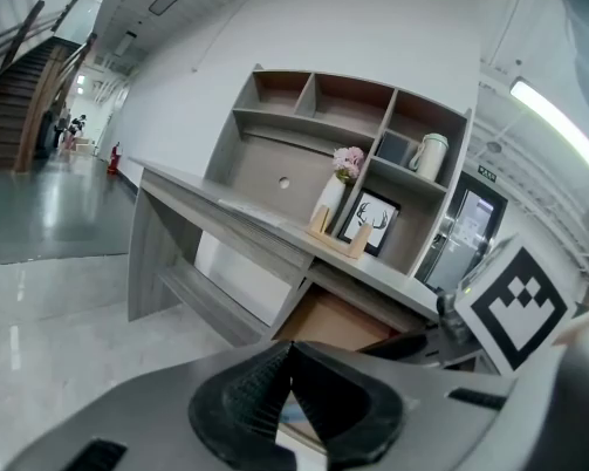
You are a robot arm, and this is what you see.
Could you estimate how far the surface at [238, 306] is from the camera? Roughly is fine. -> about 0.63 m
How far away does the surface at [271, 346] sit from the point where this was shot? Roughly is fine. -> about 0.09 m
At what distance from the camera does the surface at [292, 306] appear? Roughly is fine. -> about 0.24 m
am i right that the surface at [326, 178] is further from camera than the surface at [261, 282]
Answer yes or no. -> no
Say the depth of the surface at [402, 181]. Roughly is fine. -> about 0.53 m
depth of the surface at [268, 258]
Roughly is fine. -> about 0.30 m
